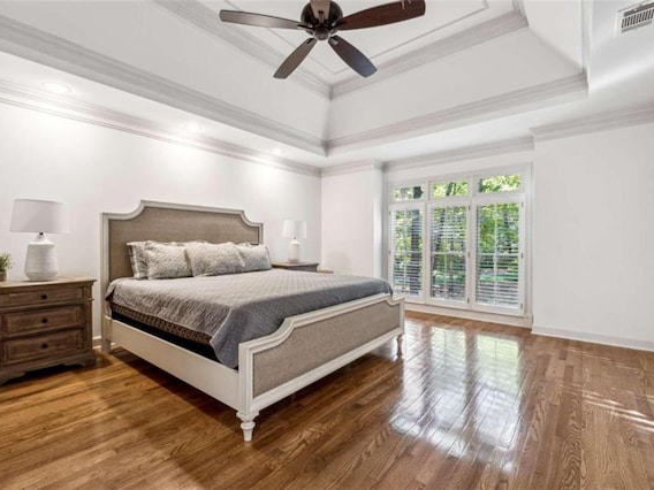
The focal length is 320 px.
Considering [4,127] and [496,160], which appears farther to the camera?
[496,160]

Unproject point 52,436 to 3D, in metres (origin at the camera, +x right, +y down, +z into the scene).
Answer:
(-1.59, 1.11, 1.82)

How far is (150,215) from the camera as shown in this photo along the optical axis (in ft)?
12.0

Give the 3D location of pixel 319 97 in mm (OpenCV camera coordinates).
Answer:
(-110, -2023, 4436)

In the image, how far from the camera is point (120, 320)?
120 inches

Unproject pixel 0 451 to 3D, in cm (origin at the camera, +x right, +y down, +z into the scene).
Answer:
(-175, 111, 168)

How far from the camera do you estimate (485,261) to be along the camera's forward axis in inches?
186

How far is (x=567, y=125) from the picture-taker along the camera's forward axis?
3.90 meters

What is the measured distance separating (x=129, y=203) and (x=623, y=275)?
547cm

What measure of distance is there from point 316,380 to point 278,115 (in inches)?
131

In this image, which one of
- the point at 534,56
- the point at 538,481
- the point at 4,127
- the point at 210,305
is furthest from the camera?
the point at 534,56

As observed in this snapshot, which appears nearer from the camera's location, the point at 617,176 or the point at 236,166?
the point at 617,176

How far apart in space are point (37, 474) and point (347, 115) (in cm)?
466

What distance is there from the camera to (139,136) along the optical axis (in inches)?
142

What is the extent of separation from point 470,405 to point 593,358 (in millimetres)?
1882

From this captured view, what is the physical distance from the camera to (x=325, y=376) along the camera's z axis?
2646mm

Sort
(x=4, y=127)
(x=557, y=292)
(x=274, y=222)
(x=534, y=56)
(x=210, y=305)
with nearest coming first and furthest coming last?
(x=210, y=305)
(x=4, y=127)
(x=534, y=56)
(x=557, y=292)
(x=274, y=222)

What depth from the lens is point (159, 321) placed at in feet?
8.15

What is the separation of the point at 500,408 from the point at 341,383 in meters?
1.12

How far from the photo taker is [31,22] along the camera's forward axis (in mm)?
2296

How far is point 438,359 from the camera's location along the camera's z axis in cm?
318

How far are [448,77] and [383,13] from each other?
1.84 metres

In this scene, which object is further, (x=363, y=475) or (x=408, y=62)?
(x=408, y=62)
